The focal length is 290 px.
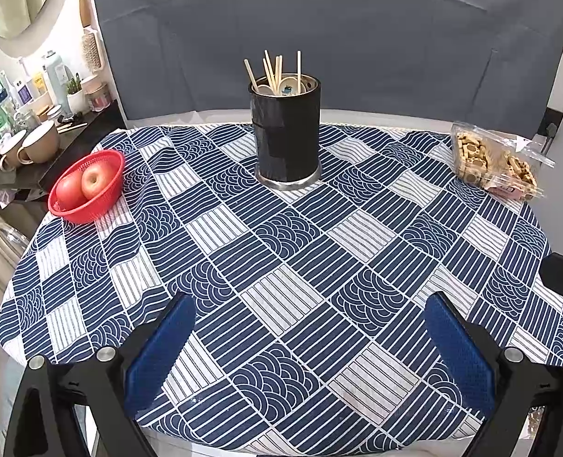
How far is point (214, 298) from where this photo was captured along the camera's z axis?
1.126ft

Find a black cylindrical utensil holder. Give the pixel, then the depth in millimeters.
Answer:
(287, 131), 386 millimeters

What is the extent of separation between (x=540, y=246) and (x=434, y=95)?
1.337 ft

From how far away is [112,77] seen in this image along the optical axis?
1.973 ft

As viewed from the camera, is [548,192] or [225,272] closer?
[225,272]

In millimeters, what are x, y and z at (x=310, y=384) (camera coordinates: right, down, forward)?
(27, 165, 268)

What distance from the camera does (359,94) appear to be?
577mm

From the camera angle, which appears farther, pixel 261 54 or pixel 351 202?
pixel 261 54

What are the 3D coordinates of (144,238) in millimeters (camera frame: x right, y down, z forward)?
(-210, 17, 402)

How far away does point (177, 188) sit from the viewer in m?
0.483

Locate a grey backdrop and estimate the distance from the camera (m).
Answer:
(333, 20), 0.453 m

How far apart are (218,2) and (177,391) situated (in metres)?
0.671

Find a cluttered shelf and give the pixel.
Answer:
(32, 113)

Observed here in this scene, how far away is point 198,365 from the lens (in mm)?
287

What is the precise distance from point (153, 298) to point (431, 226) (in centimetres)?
41.1

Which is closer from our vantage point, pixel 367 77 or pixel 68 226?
pixel 68 226

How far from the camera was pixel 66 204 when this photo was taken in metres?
0.418

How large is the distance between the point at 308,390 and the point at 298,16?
0.625 m

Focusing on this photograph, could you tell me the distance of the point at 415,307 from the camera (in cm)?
31.2

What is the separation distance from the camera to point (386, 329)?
0.300 m
